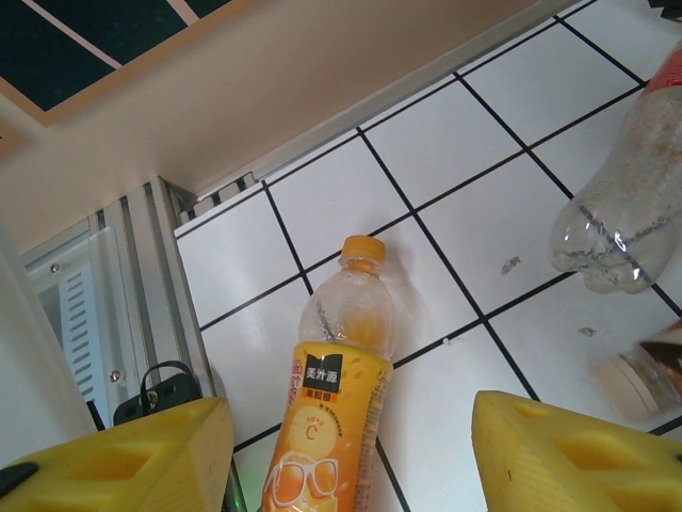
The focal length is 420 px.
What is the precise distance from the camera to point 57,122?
352 millimetres

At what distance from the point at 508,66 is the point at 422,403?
293 mm

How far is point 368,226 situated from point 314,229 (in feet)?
0.150

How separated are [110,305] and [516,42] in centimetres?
43.8

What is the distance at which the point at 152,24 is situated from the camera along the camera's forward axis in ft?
1.057

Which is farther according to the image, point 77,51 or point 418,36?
point 418,36

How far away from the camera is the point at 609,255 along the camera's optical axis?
9.38 inches

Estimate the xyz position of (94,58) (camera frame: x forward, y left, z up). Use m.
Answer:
(0.324, 0.192, 0.157)

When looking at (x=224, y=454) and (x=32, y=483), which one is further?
(x=224, y=454)

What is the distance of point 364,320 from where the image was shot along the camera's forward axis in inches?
10.12

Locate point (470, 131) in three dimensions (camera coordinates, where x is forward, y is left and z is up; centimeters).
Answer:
(34.8, -10.8, 10.7)

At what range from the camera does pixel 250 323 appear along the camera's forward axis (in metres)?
0.334

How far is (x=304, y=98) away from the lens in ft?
1.398

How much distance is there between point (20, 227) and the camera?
0.417m

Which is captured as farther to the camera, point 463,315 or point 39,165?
point 39,165

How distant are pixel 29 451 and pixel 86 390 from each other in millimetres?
280

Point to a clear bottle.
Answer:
(623, 213)

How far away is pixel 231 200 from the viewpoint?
1.298 ft
